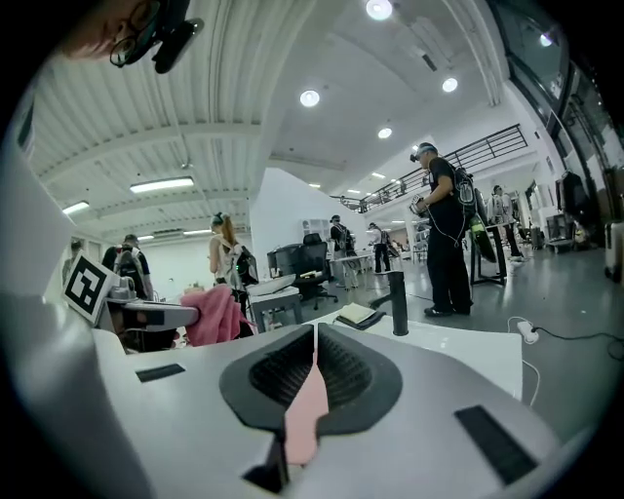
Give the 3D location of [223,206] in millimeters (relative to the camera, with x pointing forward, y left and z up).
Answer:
(3537, 2470, 1263)

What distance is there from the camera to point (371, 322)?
17.61 inches

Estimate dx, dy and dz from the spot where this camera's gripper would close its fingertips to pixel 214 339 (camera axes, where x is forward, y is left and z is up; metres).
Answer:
(0.061, 0.136, -0.070)

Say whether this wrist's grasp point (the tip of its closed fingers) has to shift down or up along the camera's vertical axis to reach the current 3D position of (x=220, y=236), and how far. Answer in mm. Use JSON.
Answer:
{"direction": "up", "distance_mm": 201}

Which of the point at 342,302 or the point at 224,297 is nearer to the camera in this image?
the point at 224,297

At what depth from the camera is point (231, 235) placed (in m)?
1.269

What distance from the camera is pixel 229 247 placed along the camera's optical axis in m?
1.217

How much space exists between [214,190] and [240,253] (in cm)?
263.0

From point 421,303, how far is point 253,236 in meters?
3.077

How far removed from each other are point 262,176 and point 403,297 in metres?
2.879

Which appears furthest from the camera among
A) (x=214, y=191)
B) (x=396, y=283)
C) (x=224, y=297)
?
(x=214, y=191)

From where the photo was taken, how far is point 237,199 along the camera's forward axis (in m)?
3.157

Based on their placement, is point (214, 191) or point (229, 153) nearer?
point (229, 153)

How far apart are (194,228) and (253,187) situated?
262.2 centimetres

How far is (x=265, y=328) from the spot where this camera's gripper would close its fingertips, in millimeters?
1253

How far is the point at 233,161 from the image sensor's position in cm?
214.7

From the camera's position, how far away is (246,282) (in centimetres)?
133.5

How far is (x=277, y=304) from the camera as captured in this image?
1.175 metres

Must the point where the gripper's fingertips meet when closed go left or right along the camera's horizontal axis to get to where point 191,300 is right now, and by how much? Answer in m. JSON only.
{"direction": "left", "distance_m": 0.179}

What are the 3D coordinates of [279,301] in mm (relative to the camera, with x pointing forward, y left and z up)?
(1182, 298, -408)

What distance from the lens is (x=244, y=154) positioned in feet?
6.773

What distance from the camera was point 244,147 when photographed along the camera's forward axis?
1916mm

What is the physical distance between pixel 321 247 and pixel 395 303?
2.202 meters

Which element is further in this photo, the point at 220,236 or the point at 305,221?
the point at 305,221

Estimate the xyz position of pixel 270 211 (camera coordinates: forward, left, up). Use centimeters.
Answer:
(321.0, 101.0, 94.7)

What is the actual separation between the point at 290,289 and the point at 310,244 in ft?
4.454

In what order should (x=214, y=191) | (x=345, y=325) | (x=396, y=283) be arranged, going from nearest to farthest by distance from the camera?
(x=396, y=283)
(x=345, y=325)
(x=214, y=191)
